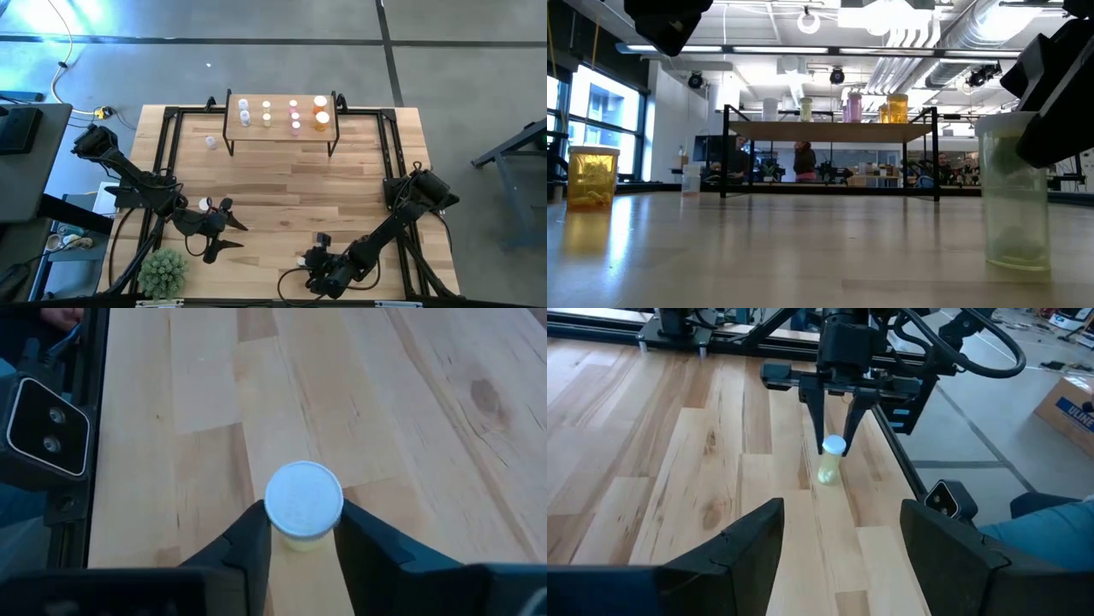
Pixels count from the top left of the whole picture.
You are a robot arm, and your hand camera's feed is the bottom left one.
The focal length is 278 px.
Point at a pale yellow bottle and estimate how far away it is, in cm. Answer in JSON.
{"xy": [302, 504], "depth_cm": 8.9}
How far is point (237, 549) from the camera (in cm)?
6.6
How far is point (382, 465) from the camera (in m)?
0.160
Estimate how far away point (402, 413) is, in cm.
17.3
